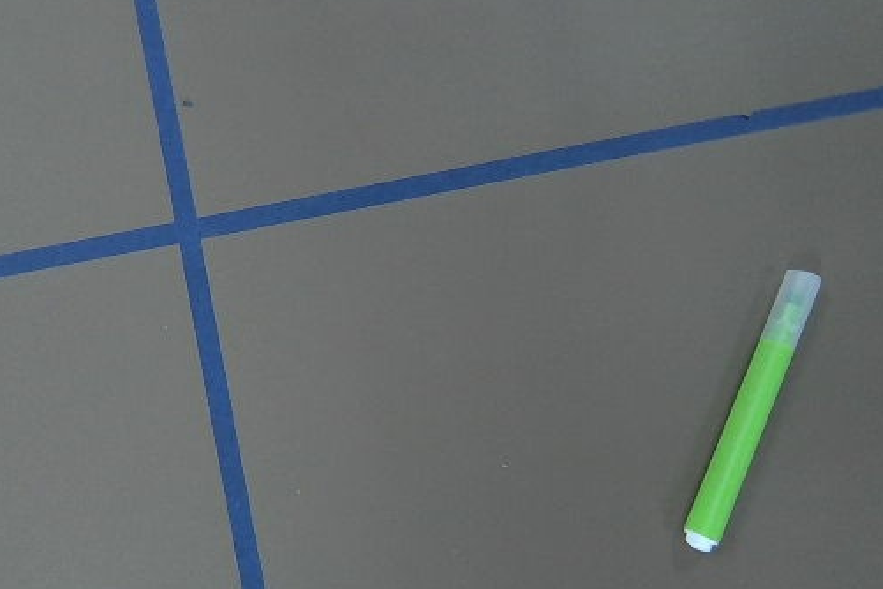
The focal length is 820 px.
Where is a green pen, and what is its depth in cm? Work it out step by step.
Position in the image: (714, 501)
Edge pixels: (696, 549), (807, 272)
Size in pixels = √((807 - 696)² + (549 - 272)²) = 298 px
Real size ≈ 13.5 cm
Depth = focal length · real size / size in pixels = 820 · 13.5 / 298 = 37.1 cm
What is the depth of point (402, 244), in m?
0.381
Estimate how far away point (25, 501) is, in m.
0.370
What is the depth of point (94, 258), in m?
0.378
